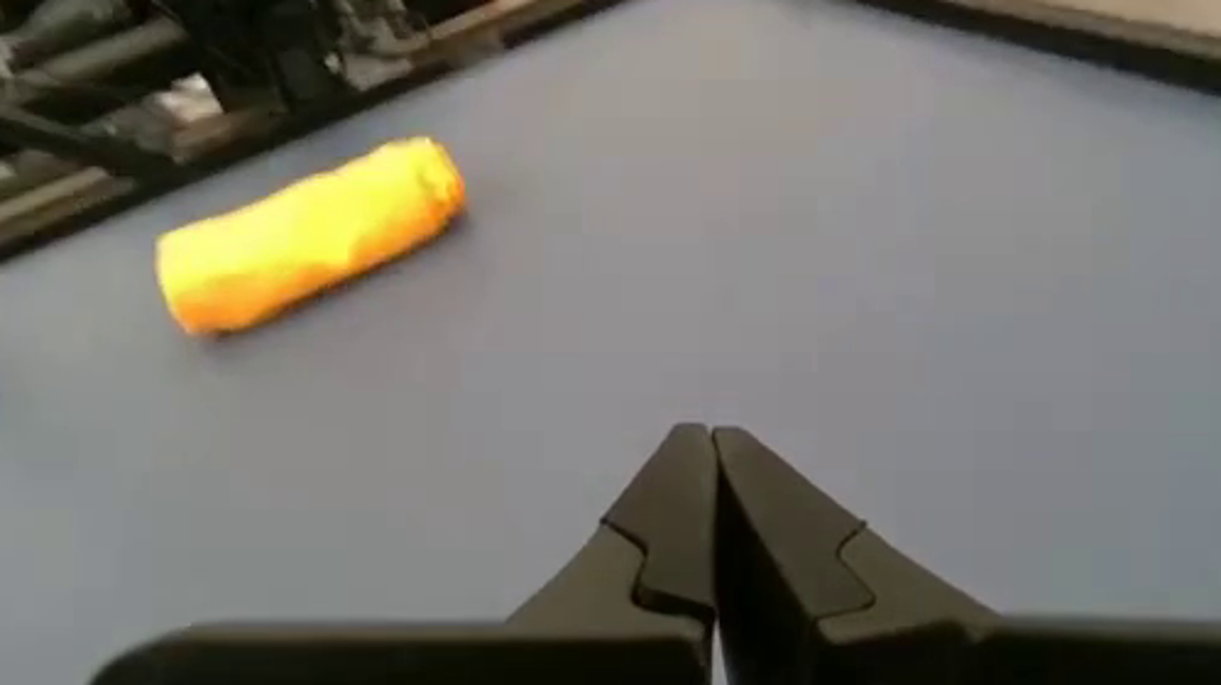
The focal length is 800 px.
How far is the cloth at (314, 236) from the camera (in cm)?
40.9
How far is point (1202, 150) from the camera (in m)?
0.296
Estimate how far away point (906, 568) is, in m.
0.066
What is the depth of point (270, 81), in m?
0.641
